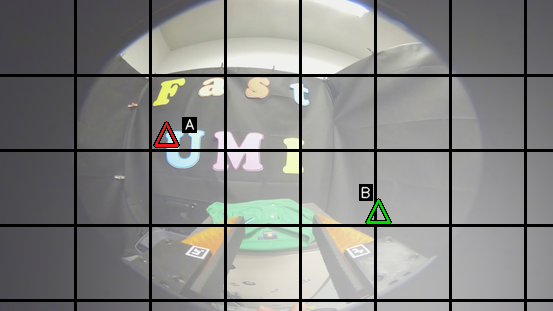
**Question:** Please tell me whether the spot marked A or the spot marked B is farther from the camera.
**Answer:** The spot marked A.

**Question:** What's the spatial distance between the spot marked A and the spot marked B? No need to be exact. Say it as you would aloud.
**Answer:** One hundred fifty-eight centimetres.

